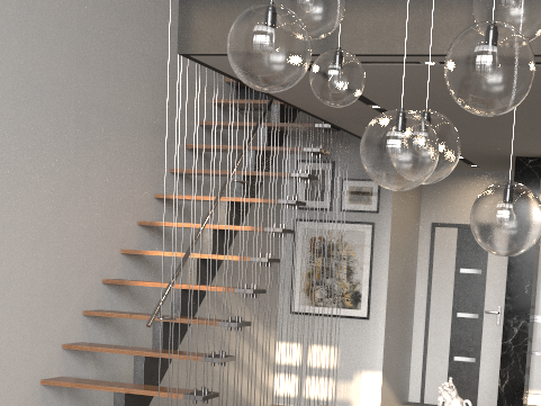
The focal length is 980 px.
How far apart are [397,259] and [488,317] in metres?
1.34

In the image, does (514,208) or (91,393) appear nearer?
(514,208)

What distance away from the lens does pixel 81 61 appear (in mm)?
7119

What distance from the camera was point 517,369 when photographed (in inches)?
364

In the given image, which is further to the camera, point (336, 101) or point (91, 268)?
point (91, 268)

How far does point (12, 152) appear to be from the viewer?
6421 millimetres

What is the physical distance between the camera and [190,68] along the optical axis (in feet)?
28.2

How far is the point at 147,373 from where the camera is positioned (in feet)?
21.8

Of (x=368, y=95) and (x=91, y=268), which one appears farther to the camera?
(x=91, y=268)

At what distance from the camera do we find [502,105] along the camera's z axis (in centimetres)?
259

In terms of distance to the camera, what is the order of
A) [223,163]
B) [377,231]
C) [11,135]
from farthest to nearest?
1. [377,231]
2. [223,163]
3. [11,135]

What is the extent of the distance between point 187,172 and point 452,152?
513 cm

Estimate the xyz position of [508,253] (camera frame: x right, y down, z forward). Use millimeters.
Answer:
(760, 154, 3120)

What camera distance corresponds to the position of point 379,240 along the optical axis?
33.1ft

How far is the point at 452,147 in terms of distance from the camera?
3210mm

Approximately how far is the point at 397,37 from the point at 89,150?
8.84ft

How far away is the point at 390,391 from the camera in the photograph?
10.3 m

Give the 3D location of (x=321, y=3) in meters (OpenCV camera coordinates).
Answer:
(0.16, -0.58, 3.08)

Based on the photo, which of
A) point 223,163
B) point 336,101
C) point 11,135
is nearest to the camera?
point 336,101

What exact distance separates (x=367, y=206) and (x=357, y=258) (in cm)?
53

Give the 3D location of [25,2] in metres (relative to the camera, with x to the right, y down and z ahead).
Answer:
(-1.47, -1.18, 6.57)

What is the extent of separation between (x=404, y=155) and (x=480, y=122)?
472 centimetres

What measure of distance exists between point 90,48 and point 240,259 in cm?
172
